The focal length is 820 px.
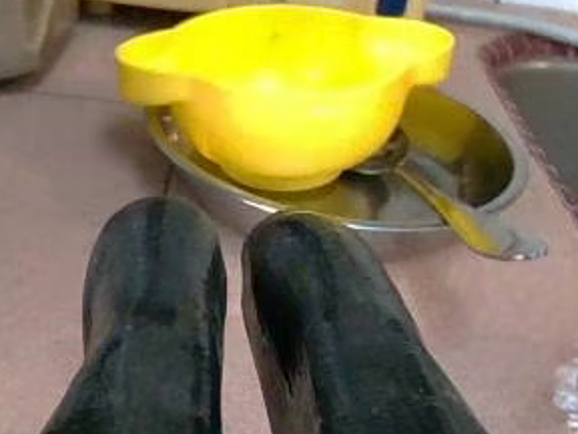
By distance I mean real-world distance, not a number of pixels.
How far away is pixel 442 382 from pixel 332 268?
0.021m

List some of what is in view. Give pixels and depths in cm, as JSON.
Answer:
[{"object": "spoon", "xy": [440, 197], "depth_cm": 30.7}, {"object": "shallow metal dish", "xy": [448, 159], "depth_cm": 38.0}]

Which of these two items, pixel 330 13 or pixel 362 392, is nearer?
pixel 362 392

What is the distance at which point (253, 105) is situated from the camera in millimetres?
303

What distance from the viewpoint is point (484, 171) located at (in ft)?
1.182

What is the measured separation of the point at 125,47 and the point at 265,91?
0.226 ft

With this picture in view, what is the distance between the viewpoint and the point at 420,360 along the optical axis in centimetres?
7.3

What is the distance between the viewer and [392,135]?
1.249 feet

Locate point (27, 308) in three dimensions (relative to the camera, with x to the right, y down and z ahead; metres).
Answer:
(-0.088, 0.031, 0.264)

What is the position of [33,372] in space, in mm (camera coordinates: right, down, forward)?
(-79, 48, 241)

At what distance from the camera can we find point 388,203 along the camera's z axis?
1.135ft

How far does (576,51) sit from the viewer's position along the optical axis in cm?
59.2

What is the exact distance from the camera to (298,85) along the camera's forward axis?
38.4 cm

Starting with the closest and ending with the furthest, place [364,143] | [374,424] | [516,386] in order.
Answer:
[374,424], [516,386], [364,143]

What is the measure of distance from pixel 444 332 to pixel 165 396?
234 millimetres

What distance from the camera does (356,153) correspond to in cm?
33.0

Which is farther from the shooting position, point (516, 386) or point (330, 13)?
point (330, 13)
